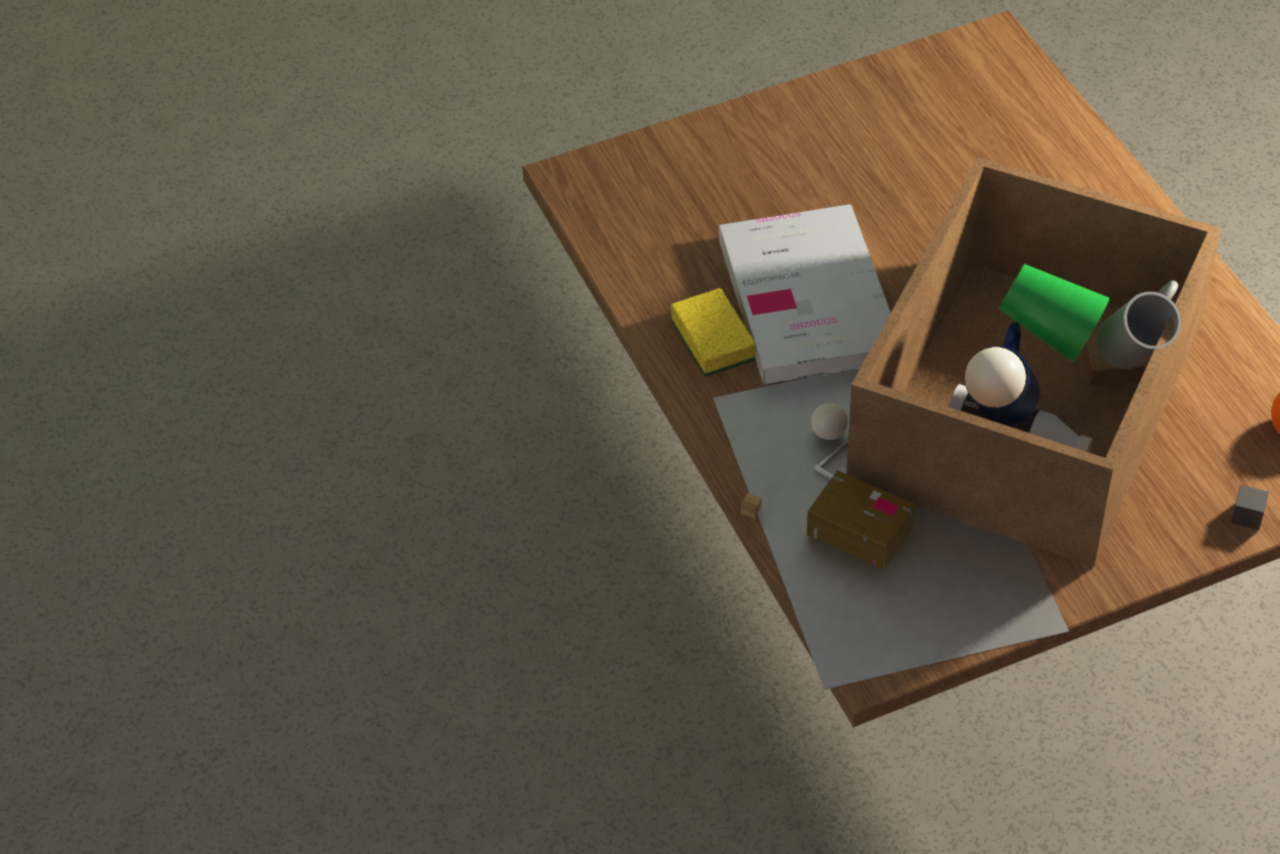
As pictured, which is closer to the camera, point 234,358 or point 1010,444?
point 1010,444

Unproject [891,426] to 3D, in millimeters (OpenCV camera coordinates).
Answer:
(280, -1, 2681)

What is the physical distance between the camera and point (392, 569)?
11.458ft

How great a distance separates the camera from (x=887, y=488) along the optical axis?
276.2cm

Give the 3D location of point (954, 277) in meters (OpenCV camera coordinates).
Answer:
(0.382, -0.182, 2.929)

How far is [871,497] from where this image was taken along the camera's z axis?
8.910 ft

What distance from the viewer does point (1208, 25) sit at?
4.227m

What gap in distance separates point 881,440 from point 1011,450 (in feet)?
0.519

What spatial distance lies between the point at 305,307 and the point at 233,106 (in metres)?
0.511

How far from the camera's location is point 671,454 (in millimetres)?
3620

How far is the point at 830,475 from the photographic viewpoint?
9.148ft

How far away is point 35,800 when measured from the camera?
3.253 meters

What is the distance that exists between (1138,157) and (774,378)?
1365 millimetres

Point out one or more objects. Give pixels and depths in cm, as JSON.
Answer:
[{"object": "cup", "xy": [1054, 310], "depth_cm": 270.5}, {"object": "sponge", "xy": [713, 332], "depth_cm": 290.7}]

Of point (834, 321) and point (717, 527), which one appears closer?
point (834, 321)

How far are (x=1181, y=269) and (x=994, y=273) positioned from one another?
24.4 centimetres

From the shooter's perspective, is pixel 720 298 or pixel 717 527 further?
pixel 717 527

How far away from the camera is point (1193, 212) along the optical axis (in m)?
3.925
